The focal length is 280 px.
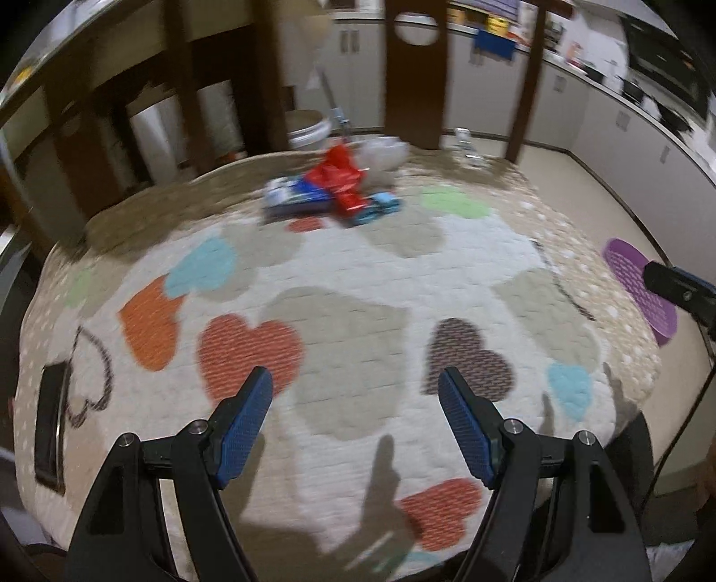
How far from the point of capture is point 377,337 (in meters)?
0.210

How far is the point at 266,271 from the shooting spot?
0.248 m

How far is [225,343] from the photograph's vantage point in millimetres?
204

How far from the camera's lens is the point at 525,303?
226mm

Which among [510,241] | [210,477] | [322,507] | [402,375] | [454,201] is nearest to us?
[210,477]

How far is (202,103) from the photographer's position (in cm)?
21.1

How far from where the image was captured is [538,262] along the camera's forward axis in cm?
25.8

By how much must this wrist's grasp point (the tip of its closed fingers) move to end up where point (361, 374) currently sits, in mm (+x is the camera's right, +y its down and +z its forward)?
(4, 19, 61)

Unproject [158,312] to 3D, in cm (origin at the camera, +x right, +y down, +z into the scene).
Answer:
(-19.9, 1.4, 22.4)

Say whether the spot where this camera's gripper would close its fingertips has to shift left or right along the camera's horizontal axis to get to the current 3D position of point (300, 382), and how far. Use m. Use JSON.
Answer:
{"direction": "left", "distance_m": 0.039}

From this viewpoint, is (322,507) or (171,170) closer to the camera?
(322,507)

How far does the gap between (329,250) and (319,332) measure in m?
0.090

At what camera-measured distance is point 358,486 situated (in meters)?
0.146

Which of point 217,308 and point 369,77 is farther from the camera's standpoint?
point 369,77

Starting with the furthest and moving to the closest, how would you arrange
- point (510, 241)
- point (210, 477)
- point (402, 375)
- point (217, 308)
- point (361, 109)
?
point (361, 109), point (510, 241), point (217, 308), point (402, 375), point (210, 477)

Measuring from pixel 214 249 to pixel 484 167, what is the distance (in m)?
0.419

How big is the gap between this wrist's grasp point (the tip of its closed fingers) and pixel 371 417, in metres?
0.063

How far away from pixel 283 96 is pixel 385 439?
35.1 centimetres

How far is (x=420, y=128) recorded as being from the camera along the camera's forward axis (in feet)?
1.046

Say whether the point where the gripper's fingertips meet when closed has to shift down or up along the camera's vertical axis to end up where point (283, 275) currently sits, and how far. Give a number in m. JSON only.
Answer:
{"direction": "up", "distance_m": 0.056}

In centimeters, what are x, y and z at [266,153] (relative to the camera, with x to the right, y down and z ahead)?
(-11.6, -18.4, 30.4)

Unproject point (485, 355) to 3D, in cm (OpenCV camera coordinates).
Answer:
(10.2, 4.5, 19.7)

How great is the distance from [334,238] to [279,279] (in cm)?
7.2

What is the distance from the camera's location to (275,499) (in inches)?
5.45

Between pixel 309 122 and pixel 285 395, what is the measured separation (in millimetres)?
891

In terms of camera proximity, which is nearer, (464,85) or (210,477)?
(210,477)

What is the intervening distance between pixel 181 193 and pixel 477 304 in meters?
0.359
